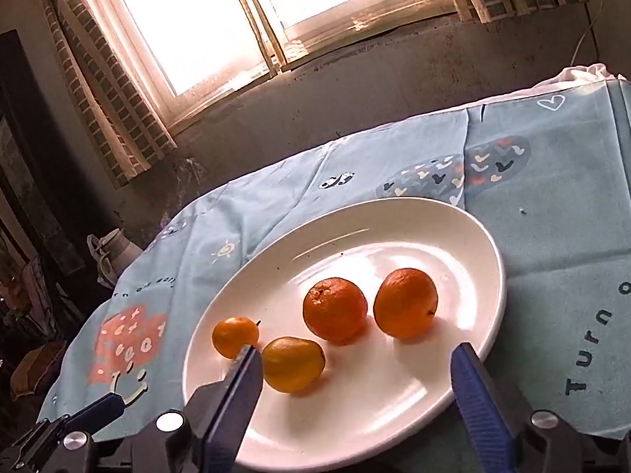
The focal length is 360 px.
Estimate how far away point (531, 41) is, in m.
0.77
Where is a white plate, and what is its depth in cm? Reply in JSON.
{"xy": [382, 387], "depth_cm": 21.0}
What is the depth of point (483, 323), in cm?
19.1
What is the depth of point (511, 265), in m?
0.24
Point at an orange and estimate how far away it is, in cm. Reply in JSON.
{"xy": [408, 298], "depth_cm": 21.0}
